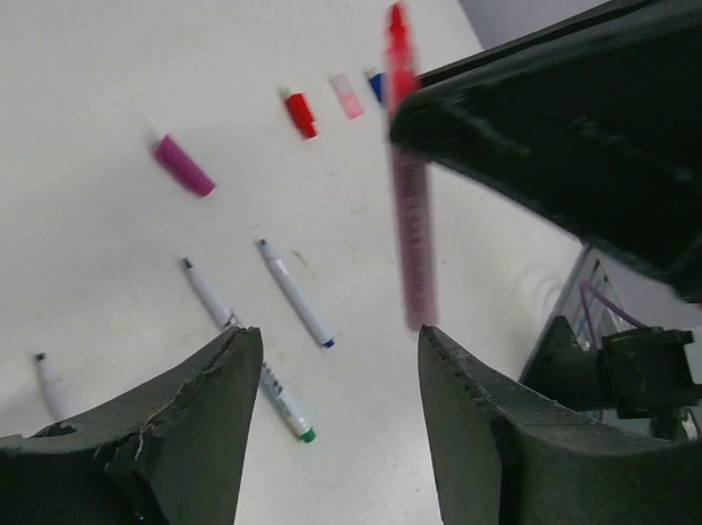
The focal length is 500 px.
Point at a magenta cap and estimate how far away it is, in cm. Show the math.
Position in the image: (172, 156)
Endpoints: (159, 143), (206, 193)
Size in pixels = sqrt((206 - 159)^2 + (193 - 143)^2) = 69 px
True size ≈ 4.0 cm
Depth = focal length * true size / size in pixels = 500 * 4.0 / 69 = 29.0 cm
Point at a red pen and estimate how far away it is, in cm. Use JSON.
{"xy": [410, 173], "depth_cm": 14.0}
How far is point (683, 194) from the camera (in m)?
0.12
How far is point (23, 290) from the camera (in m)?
0.23
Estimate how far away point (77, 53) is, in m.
0.28
